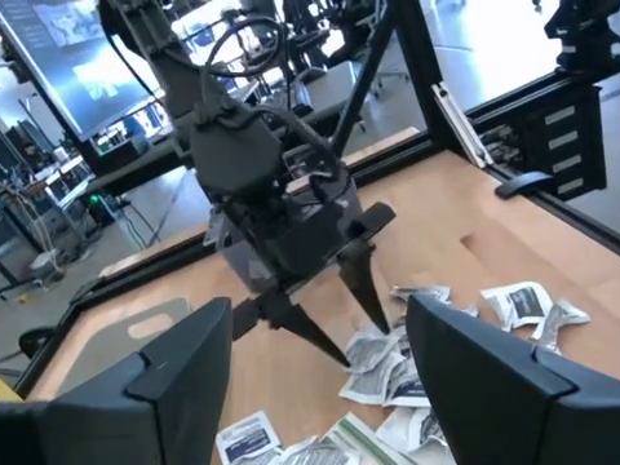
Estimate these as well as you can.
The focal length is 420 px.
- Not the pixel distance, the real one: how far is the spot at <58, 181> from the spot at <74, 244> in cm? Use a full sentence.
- The 3D distance between the spot at <58, 181> and the spot at <74, 244> comes to 76.7cm.
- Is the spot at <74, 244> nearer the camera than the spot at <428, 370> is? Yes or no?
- no
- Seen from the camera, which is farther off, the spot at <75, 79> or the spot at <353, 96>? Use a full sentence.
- Ranking the spot at <75, 79> and the spot at <353, 96> by depth, the farther comes out as the spot at <75, 79>.
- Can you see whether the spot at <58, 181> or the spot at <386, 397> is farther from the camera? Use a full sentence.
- Between the spot at <58, 181> and the spot at <386, 397>, the one lying at greater depth is the spot at <58, 181>.
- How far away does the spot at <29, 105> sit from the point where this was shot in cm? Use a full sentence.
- Looking through the camera, the spot at <29, 105> is about 459.2cm away.
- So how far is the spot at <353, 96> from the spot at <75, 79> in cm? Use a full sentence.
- The estimated distance from the spot at <75, 79> to the spot at <353, 96> is 81.9cm.
